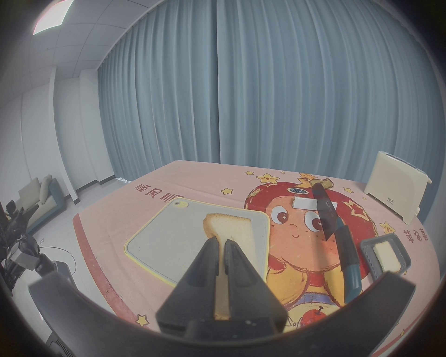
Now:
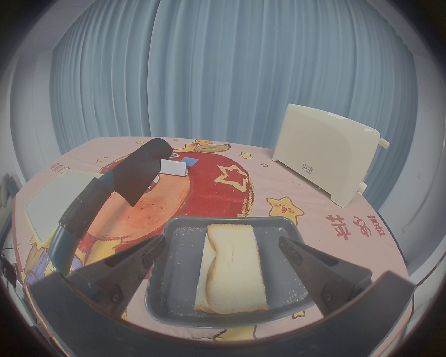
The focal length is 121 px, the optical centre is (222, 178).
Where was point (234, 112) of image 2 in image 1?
[304, 139]
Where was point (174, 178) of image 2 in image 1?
hidden
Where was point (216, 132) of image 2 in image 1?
[285, 157]
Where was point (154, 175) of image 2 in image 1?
[319, 213]
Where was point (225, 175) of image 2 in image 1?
[353, 209]
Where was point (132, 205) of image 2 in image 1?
[326, 240]
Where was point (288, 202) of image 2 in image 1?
[388, 225]
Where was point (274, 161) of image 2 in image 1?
[367, 194]
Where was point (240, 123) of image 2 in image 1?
[309, 149]
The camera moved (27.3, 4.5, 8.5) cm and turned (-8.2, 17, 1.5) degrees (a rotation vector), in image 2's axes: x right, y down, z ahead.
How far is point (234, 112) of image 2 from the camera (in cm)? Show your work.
Same point in image 1: (304, 139)
Lens distortion: too large to triangulate
Estimated depth ≈ 79.7 cm
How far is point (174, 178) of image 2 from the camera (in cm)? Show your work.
Same point in image 1: hidden, so can't triangulate
Estimated depth ≈ 22.0 cm
